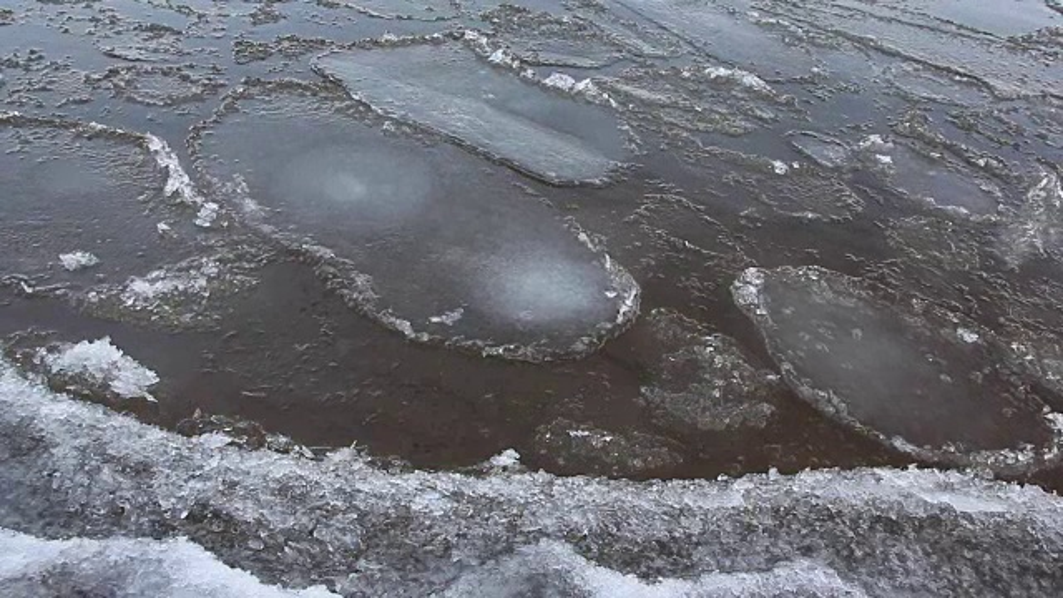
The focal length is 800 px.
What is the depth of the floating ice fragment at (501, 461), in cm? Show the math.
Edges: (486, 463), (520, 460)
Actual size ≈ 20.7 cm
Size in pixels = √((520 − 486)² + (463 − 460)²) = 34 px
Depth = focal length × actual size ÷ size in pixels = 800 × 20.7 ÷ 34 = 487.1 cm
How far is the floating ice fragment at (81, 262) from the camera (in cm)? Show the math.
Edges: (60, 264), (96, 256)
Actual size ≈ 26.4 cm
Size in pixels = √((96 − 60)² + (264 − 256)²) = 37 px
Depth = focal length × actual size ÷ size in pixels = 800 × 26.4 ÷ 37 = 570.8 cm
